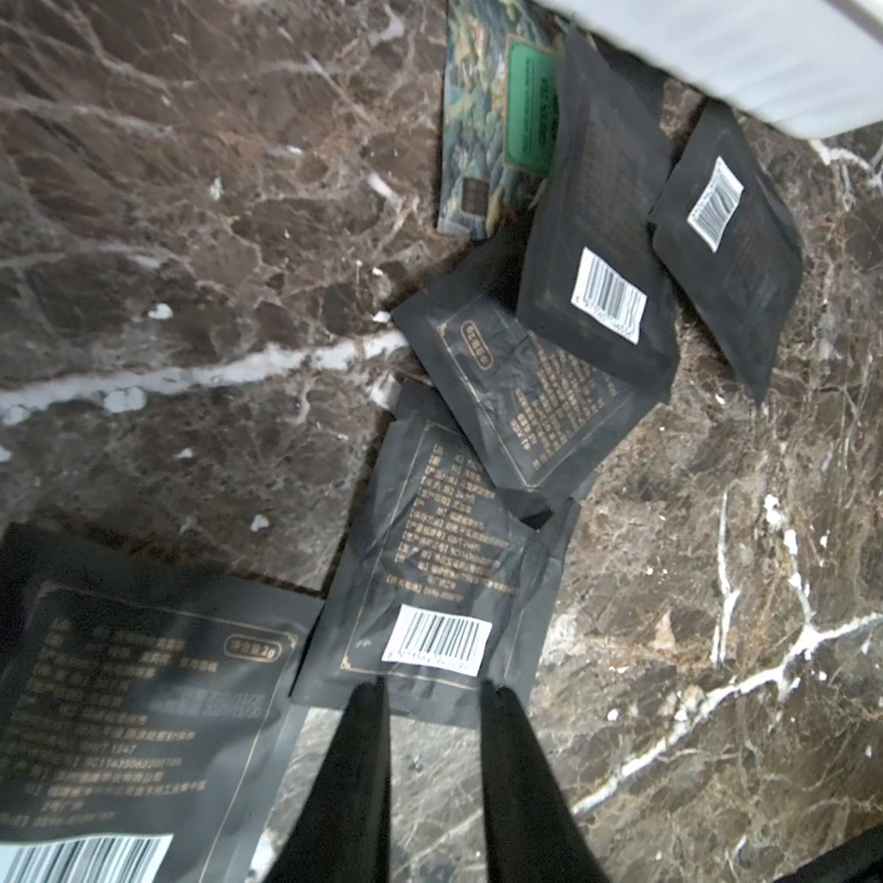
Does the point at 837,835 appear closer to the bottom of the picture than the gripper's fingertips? Yes.
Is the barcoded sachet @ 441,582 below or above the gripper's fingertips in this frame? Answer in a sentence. The barcoded sachet @ 441,582 appears above the gripper's fingertips in the frame.
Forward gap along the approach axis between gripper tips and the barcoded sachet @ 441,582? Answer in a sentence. The barcoded sachet @ 441,582 is 5 cm ahead.
